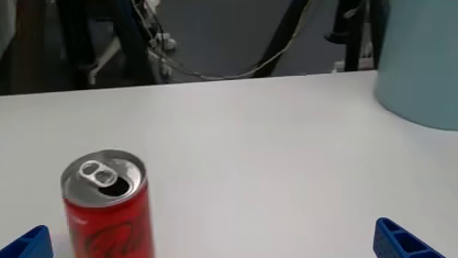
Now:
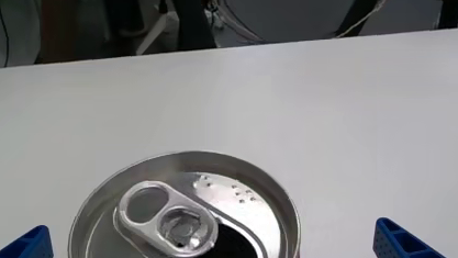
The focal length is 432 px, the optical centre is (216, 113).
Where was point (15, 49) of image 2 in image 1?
out of view
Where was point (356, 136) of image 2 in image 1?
[228, 147]
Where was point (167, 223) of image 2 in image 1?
[98, 175]
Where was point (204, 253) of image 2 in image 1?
[111, 185]
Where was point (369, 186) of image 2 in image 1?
[227, 176]
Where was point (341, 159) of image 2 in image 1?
[215, 161]
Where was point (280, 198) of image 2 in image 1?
[142, 167]
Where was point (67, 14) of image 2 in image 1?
[35, 53]
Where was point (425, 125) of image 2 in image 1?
[273, 141]
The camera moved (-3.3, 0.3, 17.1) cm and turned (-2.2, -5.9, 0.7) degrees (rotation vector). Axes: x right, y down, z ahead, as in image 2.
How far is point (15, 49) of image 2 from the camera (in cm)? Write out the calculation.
Same point in image 1: out of view, so can't triangulate
Depth ≈ 179.5 cm
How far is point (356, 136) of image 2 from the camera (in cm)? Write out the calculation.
Same point in image 1: (228, 147)
Lens distortion: small
Corrected for the turn = (228, 147) rotated by (2.2, 5.9, -0.7) degrees = (273, 130)
Parallax in x = 273 - 356 = -83 px
Pixels from centre = 273 - 216 = 57 px
Depth = (focal length · move right - pixels from centre · move ahead) / parallax = (432 · (-3.3) - 57 · 17.1) / (-83) = (-1425.6 - 974.7) / (-83) = -2400.3 / (-83) = 28.9 cm
